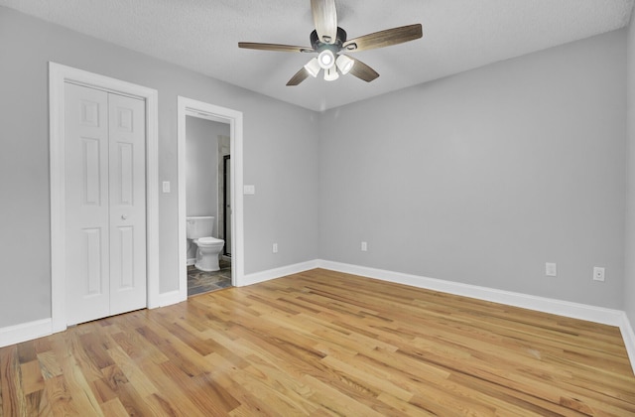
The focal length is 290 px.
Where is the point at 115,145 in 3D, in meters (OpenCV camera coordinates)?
(-1.86, -0.58, 2.70)

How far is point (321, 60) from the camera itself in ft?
7.31

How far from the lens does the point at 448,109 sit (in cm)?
341

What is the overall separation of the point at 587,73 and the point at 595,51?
0.19 m

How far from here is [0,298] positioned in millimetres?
2127

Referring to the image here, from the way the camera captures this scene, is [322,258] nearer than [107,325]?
No

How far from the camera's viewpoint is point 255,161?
12.7 ft

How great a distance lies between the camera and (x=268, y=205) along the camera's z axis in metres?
4.05

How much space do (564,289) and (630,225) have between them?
79cm

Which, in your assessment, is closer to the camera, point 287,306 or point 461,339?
point 461,339

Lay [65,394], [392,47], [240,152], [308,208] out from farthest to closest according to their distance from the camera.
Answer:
[308,208]
[240,152]
[392,47]
[65,394]

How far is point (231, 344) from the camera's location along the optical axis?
2184mm

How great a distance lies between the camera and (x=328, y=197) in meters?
4.67

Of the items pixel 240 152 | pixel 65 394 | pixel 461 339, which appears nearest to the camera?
pixel 65 394

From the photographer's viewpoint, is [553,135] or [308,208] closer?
[553,135]

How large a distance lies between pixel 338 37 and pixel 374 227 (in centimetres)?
251

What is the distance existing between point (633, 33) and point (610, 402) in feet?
8.21

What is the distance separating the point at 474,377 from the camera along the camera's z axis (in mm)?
1762

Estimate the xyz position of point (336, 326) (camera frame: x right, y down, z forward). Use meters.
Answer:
(0.17, 1.00, 2.50)

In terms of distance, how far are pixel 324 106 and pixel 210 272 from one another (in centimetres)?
305

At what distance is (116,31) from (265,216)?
8.00 feet

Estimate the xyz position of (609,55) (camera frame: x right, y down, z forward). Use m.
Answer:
(2.51, -1.32, 2.52)

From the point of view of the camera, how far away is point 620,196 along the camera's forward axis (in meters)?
2.47
